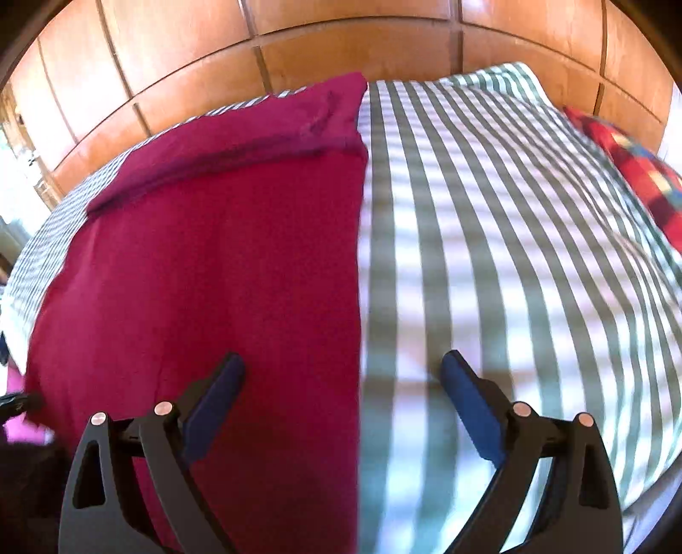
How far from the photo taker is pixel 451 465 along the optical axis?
9.2cm

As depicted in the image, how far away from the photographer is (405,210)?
17.7 cm

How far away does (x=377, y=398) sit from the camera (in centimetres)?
11.5

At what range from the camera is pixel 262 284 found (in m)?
0.152

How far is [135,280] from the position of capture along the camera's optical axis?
0.172 meters

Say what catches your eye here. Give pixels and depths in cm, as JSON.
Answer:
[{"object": "green-and-white checked bedcover", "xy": [490, 256], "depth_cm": 14.6}]

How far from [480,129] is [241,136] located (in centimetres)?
27.2

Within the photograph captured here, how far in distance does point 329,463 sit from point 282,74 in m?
0.614

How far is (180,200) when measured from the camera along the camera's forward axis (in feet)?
0.693

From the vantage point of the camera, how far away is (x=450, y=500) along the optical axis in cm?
8.2

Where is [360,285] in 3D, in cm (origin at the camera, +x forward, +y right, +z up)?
(15.0, 1.4, 0.1)

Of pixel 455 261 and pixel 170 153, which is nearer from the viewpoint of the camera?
pixel 455 261

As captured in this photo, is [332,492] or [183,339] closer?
[332,492]

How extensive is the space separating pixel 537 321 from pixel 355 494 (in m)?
0.132

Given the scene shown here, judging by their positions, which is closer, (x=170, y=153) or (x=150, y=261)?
(x=150, y=261)

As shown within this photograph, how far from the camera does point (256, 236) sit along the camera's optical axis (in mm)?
172

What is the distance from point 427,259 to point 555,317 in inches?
3.57

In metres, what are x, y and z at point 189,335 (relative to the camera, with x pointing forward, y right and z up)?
(0.141, -0.090, -0.029)
